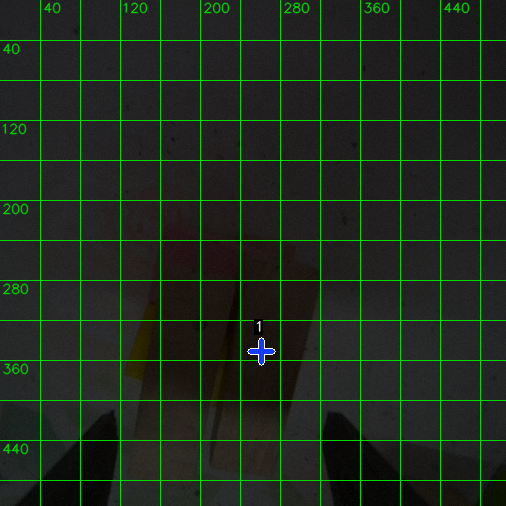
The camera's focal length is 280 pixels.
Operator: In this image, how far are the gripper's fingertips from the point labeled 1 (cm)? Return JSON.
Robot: {"result_cm": 2.8}
